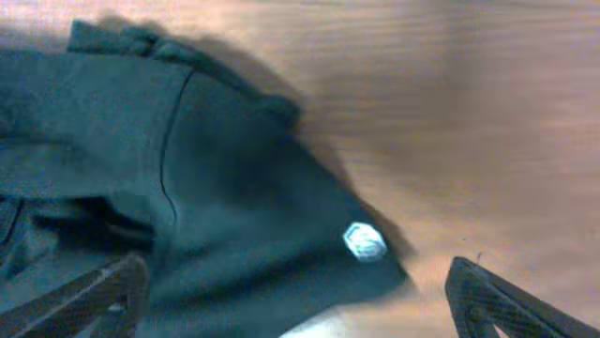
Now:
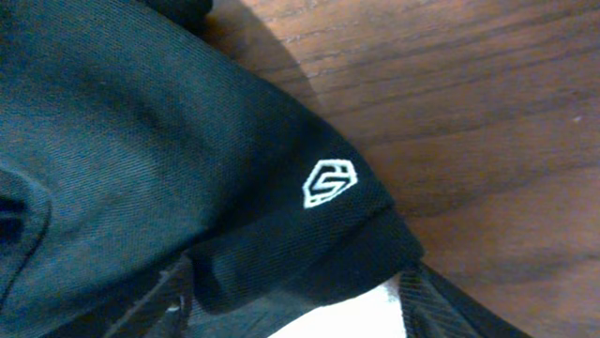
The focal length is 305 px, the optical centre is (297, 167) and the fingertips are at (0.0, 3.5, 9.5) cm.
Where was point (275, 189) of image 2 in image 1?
[331, 237]
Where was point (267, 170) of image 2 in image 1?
[326, 227]
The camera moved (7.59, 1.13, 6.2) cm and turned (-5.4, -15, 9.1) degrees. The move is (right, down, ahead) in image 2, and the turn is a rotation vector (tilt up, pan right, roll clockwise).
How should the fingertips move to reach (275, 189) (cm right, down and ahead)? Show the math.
In image 1: (331, 237)
Lens distortion: small
With the camera's turn undone = (331, 237) rotated by (5.4, 15, -9.1) degrees = (424, 198)
Disparity in x = 424 - 275 = 149 px
Pixels from centre = 424 - 297 = 127 px
Depth = (focal length × move right - pixels from centre × move ahead) / disparity = (305 × 7.59 - 127 × 6.2) / 149 = (2314.95 - 787.4) / 149 = 1527.55 / 149 = 10.3 cm
Right of the camera = (x - centre x) × depth / focal length = (275 - 297) × 10.3 / 305 = -0.7 cm
Down from the camera = (y - centre y) × depth / focal length = (189 - 167) × 10.3 / 305 = 0.7 cm
From the fingertips = (right, down, depth) - fingertips = (-0.7, 0.7, 10.3) - (0.0, 3.5, 9.5) = (-0.7, -2.8, 0.8) cm
Is that point where the fingertips would close? no
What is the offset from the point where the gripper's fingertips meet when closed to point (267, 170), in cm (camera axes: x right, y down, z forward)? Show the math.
In image 1: (326, 227)
Lens distortion: small
With the camera's turn undone = (326, 227) rotated by (5.4, 15, -9.1) degrees = (417, 188)
Disparity in x = 417 - 267 = 150 px
Pixels from centre = 417 - 297 = 120 px
Depth = (focal length × move right - pixels from centre × move ahead) / disparity = (305 × 7.59 - 120 × 6.2) / 150 = (2314.95 - 744) / 150 = 1570.95 / 150 = 10.5 cm
Right of the camera = (x - centre x) × depth / focal length = (267 - 297) × 10.5 / 305 = -1.0 cm
Down from the camera = (y - centre y) × depth / focal length = (170 - 167) × 10.5 / 305 = 0.1 cm
From the fingertips = (right, down, depth) - fingertips = (-1.0, 0.1, 10.5) - (0.0, 3.5, 9.5) = (-1.0, -3.4, 1.0) cm
Is that point where the fingertips would close? no
